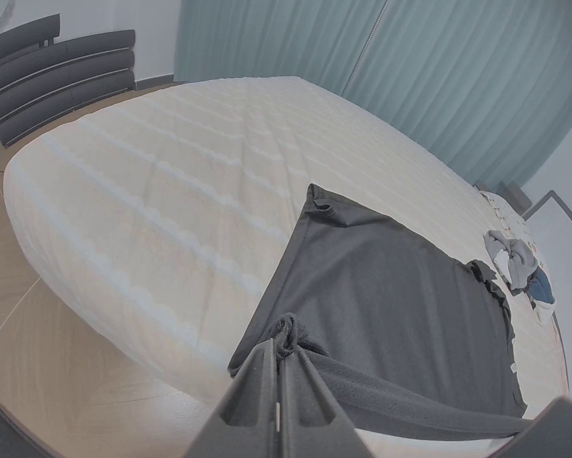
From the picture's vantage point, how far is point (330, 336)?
18.5cm

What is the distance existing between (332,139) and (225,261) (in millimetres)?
473

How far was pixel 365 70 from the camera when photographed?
3.934 ft

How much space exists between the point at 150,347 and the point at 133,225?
129 mm

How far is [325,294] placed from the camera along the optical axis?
0.704ft

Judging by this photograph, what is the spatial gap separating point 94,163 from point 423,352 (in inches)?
20.60

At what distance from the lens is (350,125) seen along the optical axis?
72.0 cm

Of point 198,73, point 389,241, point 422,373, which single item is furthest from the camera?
point 198,73

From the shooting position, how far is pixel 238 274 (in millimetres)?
203

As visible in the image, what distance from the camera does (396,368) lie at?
18.4 centimetres

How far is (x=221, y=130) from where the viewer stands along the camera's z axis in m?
0.380

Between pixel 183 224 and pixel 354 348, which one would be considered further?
pixel 183 224

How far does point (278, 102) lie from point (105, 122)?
51.3 cm

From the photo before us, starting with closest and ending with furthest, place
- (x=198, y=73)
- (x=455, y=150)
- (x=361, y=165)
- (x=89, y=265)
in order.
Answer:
(x=89, y=265)
(x=361, y=165)
(x=455, y=150)
(x=198, y=73)

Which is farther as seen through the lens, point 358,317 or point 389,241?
point 389,241

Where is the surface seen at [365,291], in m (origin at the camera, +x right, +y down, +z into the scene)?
(0.099, 0.076, 0.237)

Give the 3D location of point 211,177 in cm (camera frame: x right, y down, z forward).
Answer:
(-10.6, -7.5, 28.0)

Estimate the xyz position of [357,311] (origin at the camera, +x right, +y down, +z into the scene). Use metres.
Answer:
(0.082, 0.092, 0.214)

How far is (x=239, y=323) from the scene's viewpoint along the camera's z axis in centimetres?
17.3

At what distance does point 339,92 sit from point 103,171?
1620 mm

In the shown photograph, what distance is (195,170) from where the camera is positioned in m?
0.279

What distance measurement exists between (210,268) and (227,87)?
2.143ft

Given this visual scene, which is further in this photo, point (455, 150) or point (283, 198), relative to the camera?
point (455, 150)
